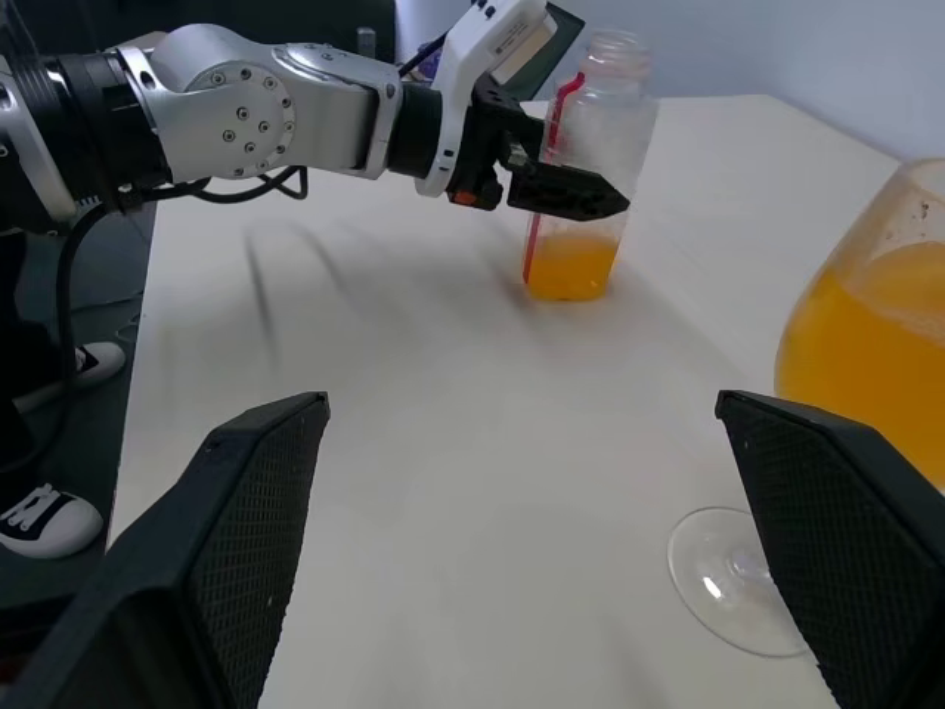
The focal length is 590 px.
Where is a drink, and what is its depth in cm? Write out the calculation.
Location: (569, 262)
Opposite edges: (526, 264), (612, 264)
Apparent span = 612 − 526 = 86 px
Real span ≈ 5.6 cm
Depth = focal length × real span / apparent span = 590 × 5.6 / 86 = 38.4 cm
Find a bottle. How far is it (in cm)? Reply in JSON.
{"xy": [601, 111], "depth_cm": 30.9}
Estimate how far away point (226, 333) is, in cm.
35.5
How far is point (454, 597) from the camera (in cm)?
23.4
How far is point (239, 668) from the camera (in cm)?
6.6
